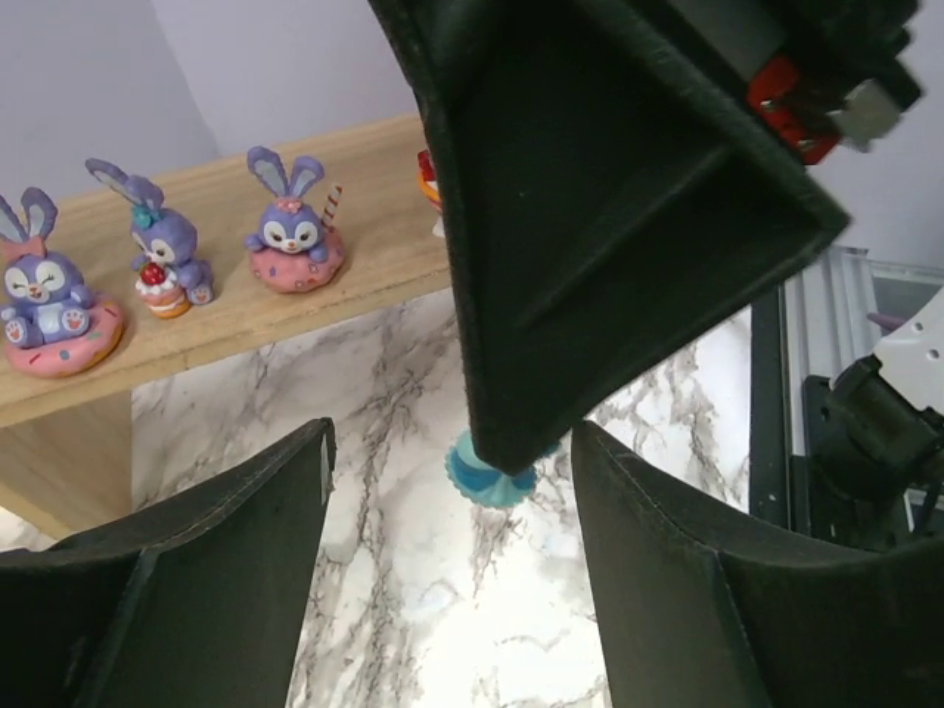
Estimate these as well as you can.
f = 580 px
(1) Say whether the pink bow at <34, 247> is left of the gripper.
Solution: Yes
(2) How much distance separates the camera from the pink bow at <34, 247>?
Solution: Close to 12.3 inches.
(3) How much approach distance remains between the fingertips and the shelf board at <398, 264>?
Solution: Roughly 7.9 inches.
